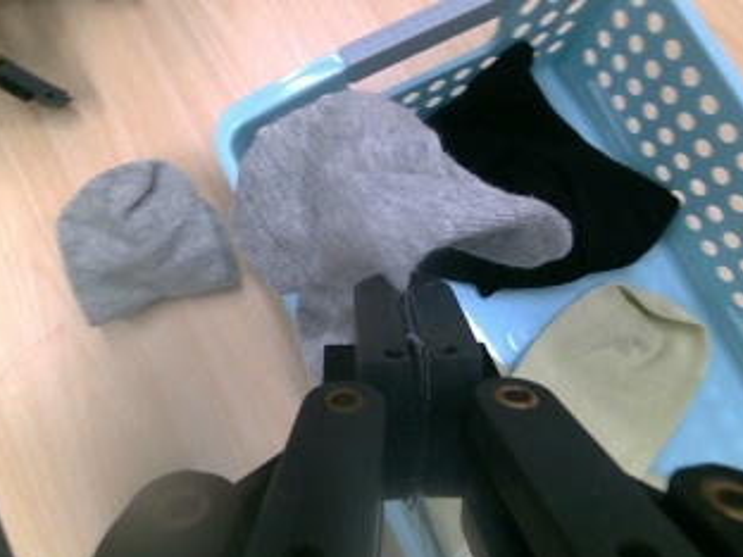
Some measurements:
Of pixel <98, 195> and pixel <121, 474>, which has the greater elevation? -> pixel <98, 195>
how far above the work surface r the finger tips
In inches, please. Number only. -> 6.7
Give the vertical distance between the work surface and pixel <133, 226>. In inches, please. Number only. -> 0.8
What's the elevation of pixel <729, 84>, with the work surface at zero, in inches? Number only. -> 3.0
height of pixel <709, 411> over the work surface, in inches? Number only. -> 0.0
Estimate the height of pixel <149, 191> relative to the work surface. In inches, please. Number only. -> 0.8
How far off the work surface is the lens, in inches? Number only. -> 11.2
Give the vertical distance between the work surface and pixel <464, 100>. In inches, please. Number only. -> 0.7
